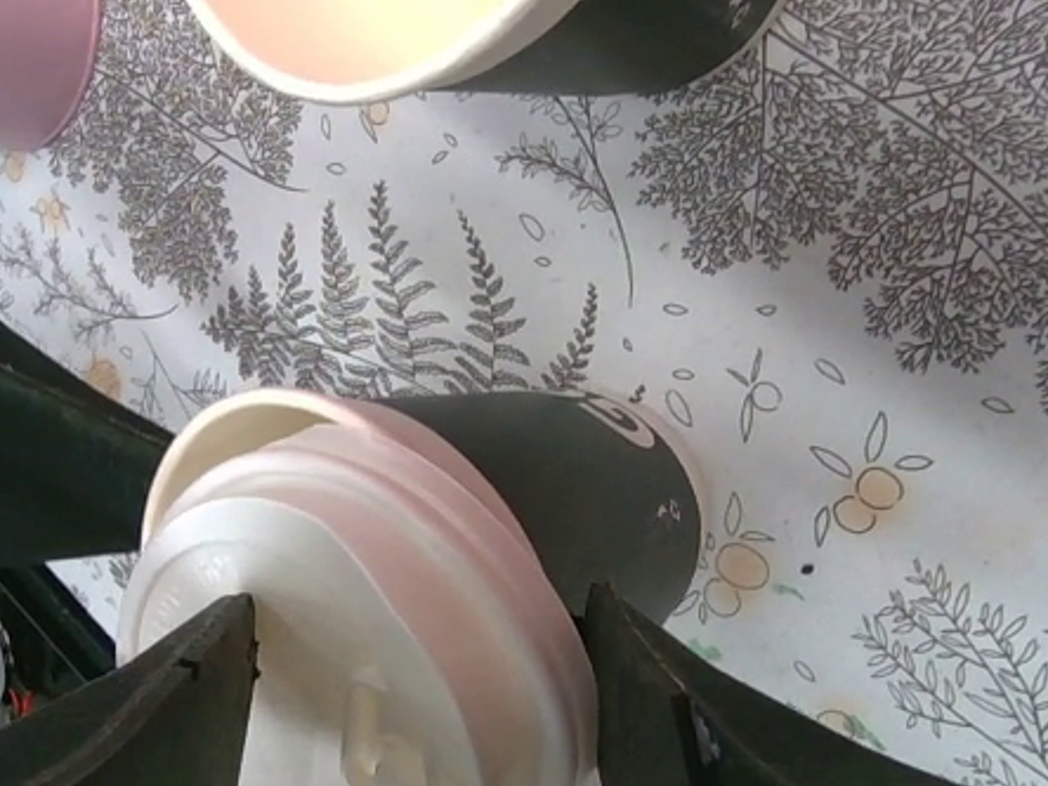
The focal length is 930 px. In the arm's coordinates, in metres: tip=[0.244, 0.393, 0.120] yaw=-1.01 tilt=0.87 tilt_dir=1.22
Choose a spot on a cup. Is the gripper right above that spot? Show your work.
Cup: pixel (341, 10)
Going straight down, the gripper lands at: (419, 613)
Offset right in the image ≈ -0.018 m
Offset up in the image ≈ 0.093 m
Image right, in the arm's axes = (cos(yaw), sin(yaw)) = (cos(-1.01), sin(-1.01)) = (0.532, -0.847)
Image up, in the arm's axes = (-sin(yaw), cos(yaw)) = (0.847, 0.532)
Move = offset right · image right + offset up · image up = -0.018 · (0.532, -0.847) + 0.093 · (0.847, 0.532) = (0.069, 0.065) m
Target = tip + move = (0.244, 0.393) + (0.069, 0.065) = (0.313, 0.458) m
Length of the move = √(0.069² + 0.065²) = 0.095 m
Lined up (within 0.02 m)? 0.095 ≥ 0.02, so no
